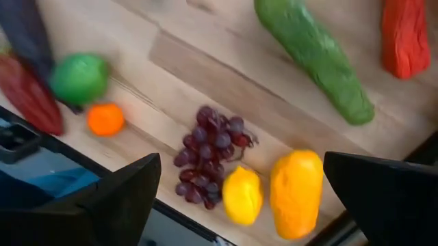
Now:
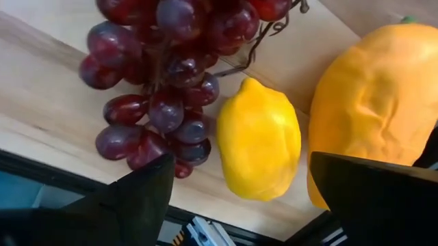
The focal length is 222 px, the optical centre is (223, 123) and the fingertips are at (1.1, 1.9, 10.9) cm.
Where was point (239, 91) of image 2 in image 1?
[233, 171]
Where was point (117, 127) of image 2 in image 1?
[183, 182]
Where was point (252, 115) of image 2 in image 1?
[236, 183]
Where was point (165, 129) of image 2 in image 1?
[201, 185]
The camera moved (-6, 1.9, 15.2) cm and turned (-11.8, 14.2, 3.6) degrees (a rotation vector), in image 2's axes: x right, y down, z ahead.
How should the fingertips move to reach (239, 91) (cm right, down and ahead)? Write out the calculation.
Match in image 1: (233, 171)
Lens distortion: small
Without the rotation = (233, 171) rotated by (11.8, -14.2, -3.6) degrees = (179, 126)
Disparity in x = 179 - 239 = -60 px
Pixels from centre = 179 - 223 = -44 px
Depth = (focal length * move right - pixels from centre * move ahead) / disparity = (222 * (-6) - (-44) * 15.2) / (-60) = (-1332 - (-668.8)) / (-60) = -663.2 / (-60) = 11.1 cm
Right of the camera = (x - centre x) * depth / focal length = (239 - 223) * 11.1 / 222 = 0.8 cm
Down from the camera = (y - centre y) * depth / focal length = (91 - 123) * 11.1 / 222 = -1.6 cm
From the fingertips = (right, down, depth) - fingertips = (0.8, -1.6, 11.1) - (1.1, 1.9, 10.9) = (-0.3, -3.5, 0.2) cm
Would the fingertips close on that exact spot? no
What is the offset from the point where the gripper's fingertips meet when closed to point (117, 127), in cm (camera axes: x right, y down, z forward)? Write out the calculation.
Match in image 1: (183, 182)
Lens distortion: small, but there's too little parallax to triangulate reliably
Depth by eye ≈ 10.4 cm
Right of the camera = (x - centre x) * depth / focal length = (117 - 223) * 10.4 / 222 = -5.0 cm
Down from the camera = (y - centre y) * depth / focal length = (127 - 123) * 10.4 / 222 = 0.2 cm
From the fingertips = (right, down, depth) - fingertips = (-5.0, 0.2, 10.4) - (1.1, 1.9, 10.9) = (-6.1, -1.7, -0.5) cm
Would the fingertips close on that exact spot? no
